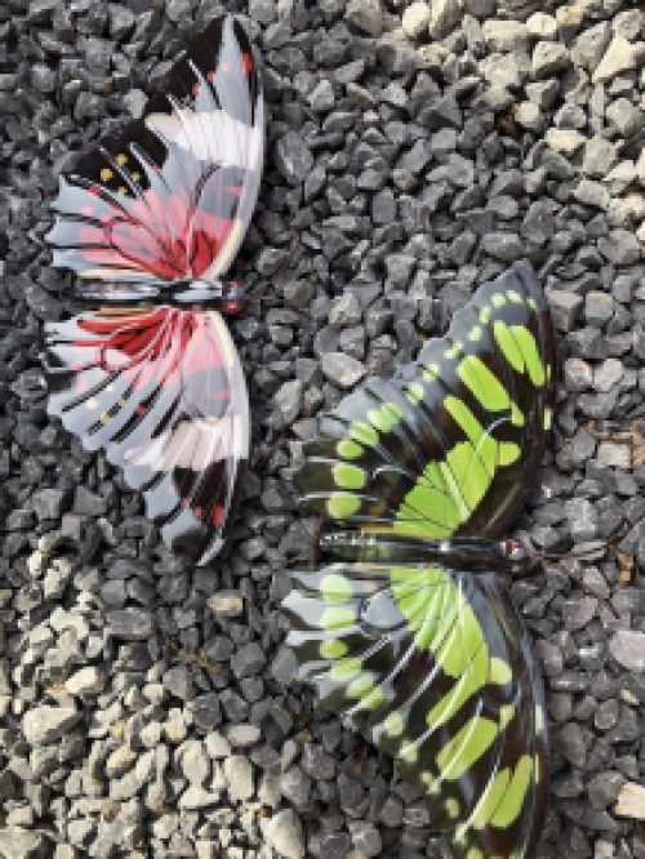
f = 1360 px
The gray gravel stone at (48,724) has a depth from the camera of 26.6 inches.
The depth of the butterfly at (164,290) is 27.2 inches.
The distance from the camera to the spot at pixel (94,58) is 28.8 inches.
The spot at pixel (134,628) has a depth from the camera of 26.8 inches.
